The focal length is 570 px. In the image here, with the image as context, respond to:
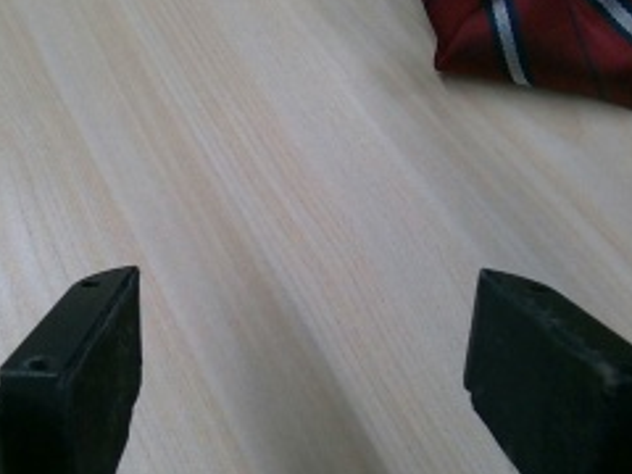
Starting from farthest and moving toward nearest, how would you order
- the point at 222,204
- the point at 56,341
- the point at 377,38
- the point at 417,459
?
the point at 377,38 > the point at 222,204 > the point at 417,459 > the point at 56,341

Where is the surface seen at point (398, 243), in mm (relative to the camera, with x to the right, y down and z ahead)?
(23, 2, 171)

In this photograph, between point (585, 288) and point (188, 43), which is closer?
point (585, 288)

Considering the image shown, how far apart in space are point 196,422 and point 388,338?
2.29 inches

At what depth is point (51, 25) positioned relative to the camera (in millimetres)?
195

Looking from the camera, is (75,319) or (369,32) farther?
(369,32)

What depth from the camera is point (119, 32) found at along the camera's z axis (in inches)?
7.63

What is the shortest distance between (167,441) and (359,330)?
0.201ft

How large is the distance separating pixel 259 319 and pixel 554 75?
0.112 meters

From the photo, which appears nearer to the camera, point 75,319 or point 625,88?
point 75,319

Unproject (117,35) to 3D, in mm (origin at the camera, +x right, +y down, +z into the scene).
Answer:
(-69, -69, 193)

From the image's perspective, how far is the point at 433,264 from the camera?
0.556 ft

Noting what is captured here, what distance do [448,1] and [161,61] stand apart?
0.092 meters

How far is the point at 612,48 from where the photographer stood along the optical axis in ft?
0.578

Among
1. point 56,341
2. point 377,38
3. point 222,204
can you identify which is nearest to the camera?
point 56,341

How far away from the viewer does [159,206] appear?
0.173m

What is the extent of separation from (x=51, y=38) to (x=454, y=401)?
0.576ft

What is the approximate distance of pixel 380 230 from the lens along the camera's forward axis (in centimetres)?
17.2

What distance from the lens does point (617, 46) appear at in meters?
0.177

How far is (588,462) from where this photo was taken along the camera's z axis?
0.072m

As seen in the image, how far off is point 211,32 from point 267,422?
12.8cm

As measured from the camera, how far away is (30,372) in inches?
2.51

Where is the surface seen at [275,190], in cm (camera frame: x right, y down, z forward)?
(-1.3, -1.4, 17.5)
